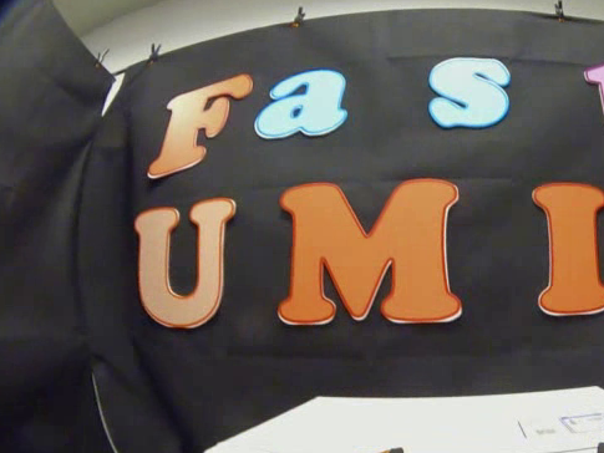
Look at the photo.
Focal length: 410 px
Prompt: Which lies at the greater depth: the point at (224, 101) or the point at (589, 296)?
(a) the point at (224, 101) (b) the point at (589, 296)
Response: a

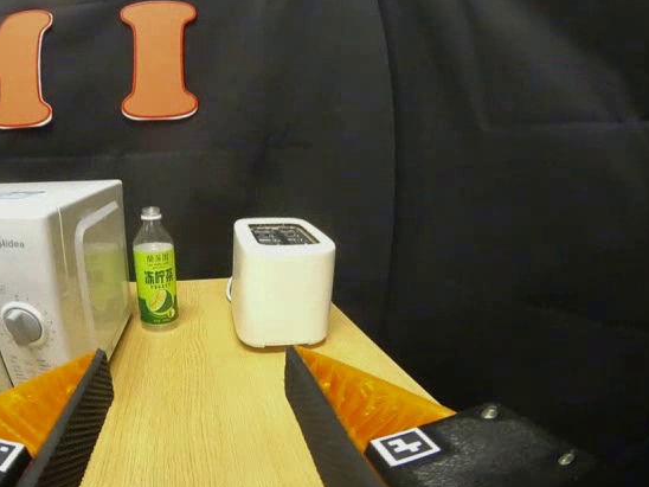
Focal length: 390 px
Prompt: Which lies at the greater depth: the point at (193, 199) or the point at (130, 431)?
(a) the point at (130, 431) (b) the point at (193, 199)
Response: b

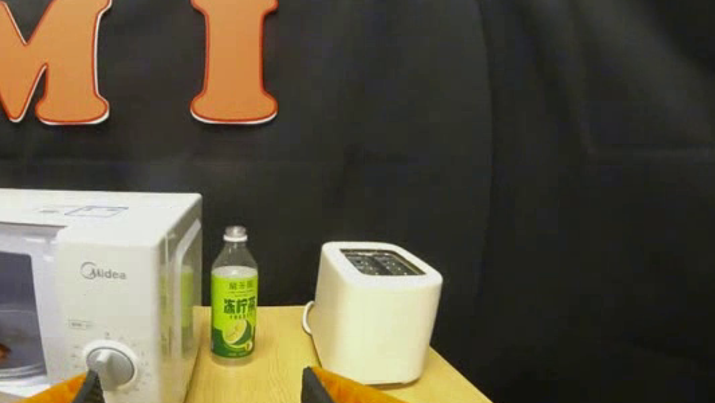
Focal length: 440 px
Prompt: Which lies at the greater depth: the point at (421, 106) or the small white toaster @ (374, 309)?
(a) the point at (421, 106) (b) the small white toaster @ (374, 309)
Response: a

